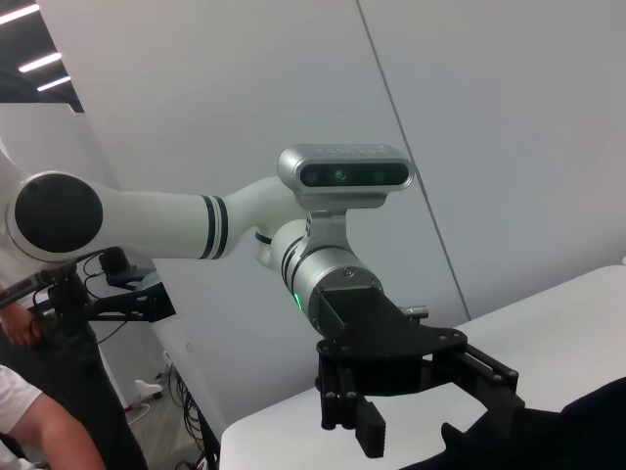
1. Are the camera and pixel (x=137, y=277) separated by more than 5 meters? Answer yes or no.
no
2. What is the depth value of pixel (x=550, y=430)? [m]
The depth is 0.514 meters.
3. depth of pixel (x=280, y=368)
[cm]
Pixel (x=280, y=368) sits about 87.2 centimeters away.
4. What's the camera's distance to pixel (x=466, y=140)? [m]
About 0.834 meters.
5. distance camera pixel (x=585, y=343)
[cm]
About 65.0 centimeters from the camera.
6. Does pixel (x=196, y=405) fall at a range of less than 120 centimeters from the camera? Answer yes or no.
no
